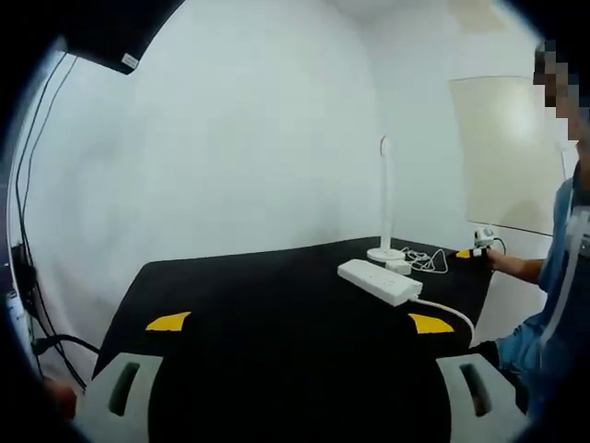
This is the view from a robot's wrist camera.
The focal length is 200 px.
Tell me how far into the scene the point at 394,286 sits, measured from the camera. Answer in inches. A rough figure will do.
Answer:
The camera is 14 inches from the point at 394,286.
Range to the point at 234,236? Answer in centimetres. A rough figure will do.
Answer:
It's 67 centimetres away.
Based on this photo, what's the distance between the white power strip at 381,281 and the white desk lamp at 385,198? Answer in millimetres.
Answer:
Roughly 432 millimetres.
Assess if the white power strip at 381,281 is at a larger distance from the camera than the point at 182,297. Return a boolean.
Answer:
true
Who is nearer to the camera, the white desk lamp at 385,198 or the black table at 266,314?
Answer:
The black table is the nearer one.
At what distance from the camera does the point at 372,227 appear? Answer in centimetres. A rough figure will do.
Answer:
Looks like 109 centimetres.
